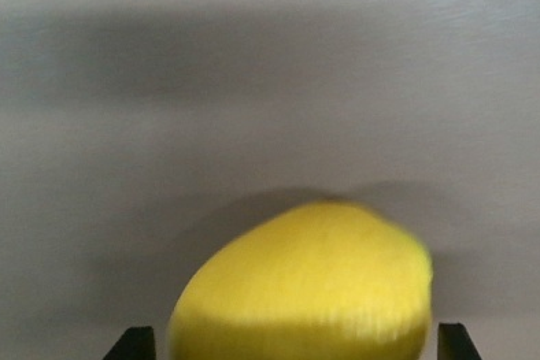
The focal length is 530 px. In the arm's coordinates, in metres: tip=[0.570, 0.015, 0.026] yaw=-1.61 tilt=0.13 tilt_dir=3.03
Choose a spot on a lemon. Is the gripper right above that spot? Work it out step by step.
Lemon: at (299, 345)
Spot straight below the gripper: (297, 337)
Gap right in the picture ~ 0.002 m
Gap up in the picture ~ 0.013 m
Picture right, in the arm's axes = (cos(yaw), sin(yaw)) = (cos(-1.61), sin(-1.61)) = (-0.039, -0.999)
Picture up, in the arm's axes = (-sin(yaw), cos(yaw)) = (0.999, -0.039)
Move = gap right * picture right + gap up * picture up = 0.002 * (-0.039, -0.999) + 0.013 * (0.999, -0.039) = (0.013, -0.003) m
Target = tip + move = (0.570, 0.015) + (0.013, -0.003) = (0.583, 0.012) m
Length of the move = sqrt(0.013**2 + (-0.003)**2) = 0.013 m
Lined up (within 0.02 m)? 0.013 < 0.02, so yes
